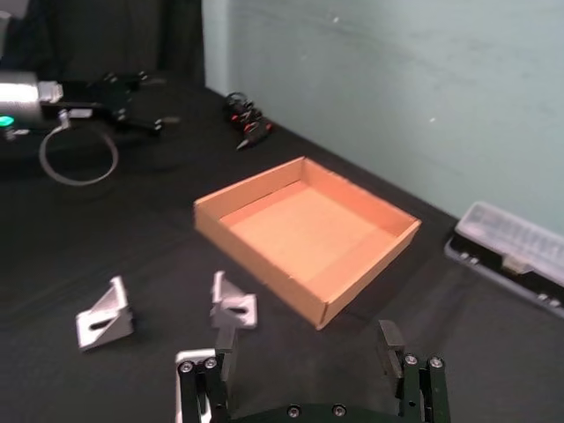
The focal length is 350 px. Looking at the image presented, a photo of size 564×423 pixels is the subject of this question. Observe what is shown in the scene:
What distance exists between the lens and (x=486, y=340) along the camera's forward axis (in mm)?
358

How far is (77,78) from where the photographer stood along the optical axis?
2.761 feet

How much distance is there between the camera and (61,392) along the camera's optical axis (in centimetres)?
26.0

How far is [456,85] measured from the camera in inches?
27.88

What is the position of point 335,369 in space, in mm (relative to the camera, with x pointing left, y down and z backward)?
(-48, 140, -308)

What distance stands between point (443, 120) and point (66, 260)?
0.74 meters

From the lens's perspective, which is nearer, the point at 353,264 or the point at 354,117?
the point at 353,264

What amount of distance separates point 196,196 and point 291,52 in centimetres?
67.0

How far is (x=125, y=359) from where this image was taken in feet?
0.94

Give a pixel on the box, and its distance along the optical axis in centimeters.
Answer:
[263, 274], 36.7 centimeters

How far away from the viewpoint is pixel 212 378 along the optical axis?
12.8 cm

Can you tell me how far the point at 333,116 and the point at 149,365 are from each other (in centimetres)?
81.2

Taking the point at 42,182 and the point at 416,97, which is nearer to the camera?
the point at 42,182

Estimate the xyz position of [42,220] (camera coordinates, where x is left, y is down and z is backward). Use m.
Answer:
(0.279, 0.010, -0.402)

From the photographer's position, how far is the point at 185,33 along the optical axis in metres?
1.00

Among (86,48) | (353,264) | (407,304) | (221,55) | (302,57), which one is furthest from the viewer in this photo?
(221,55)

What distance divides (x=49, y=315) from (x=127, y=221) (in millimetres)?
141

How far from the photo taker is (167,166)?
53.3 cm
